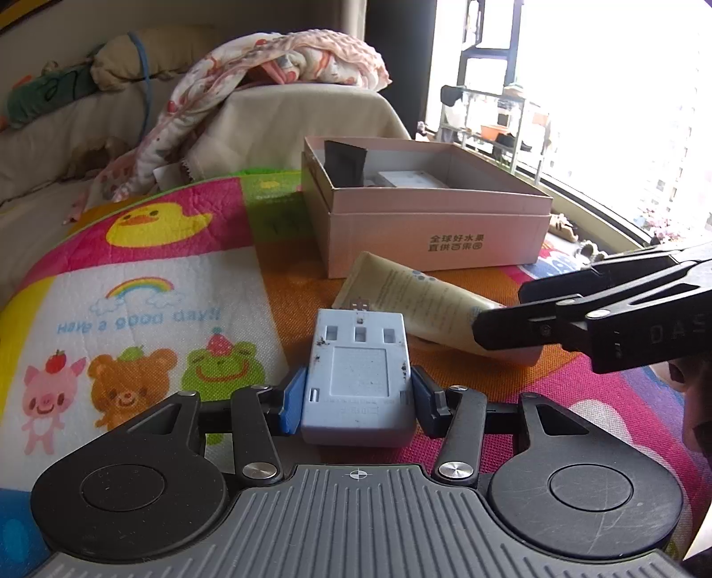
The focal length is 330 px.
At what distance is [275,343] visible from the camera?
185 mm

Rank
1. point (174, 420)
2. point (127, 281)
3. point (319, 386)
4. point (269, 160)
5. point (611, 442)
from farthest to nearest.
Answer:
point (269, 160), point (127, 281), point (319, 386), point (174, 420), point (611, 442)

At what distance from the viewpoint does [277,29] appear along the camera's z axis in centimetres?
85.2

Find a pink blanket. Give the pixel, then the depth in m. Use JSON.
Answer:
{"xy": [285, 67], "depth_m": 0.418}

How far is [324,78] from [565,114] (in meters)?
2.277

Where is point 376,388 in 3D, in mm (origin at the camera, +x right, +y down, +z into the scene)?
(8, 40, 134)

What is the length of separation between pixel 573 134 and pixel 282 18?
2075 mm

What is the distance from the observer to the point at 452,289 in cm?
18.7

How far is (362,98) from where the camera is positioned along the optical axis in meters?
0.450

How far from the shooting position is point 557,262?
29.1 cm

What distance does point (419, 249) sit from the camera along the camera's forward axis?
0.241 m

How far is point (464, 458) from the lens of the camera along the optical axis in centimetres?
6.5

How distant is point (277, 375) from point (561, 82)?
2707 mm

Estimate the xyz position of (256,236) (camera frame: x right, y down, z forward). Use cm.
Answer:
(-9.0, -5.1, 28.7)

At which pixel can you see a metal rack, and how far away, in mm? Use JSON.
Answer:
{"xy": [499, 120], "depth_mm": 2250}

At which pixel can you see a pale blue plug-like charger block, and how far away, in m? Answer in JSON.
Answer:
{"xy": [358, 378], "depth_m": 0.139}

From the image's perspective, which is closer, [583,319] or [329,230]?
[583,319]

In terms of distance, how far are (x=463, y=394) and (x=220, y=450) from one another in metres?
0.104

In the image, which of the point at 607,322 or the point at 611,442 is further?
the point at 607,322

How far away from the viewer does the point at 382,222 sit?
0.729 feet

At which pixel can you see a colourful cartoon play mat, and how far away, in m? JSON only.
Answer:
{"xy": [147, 303], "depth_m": 0.198}
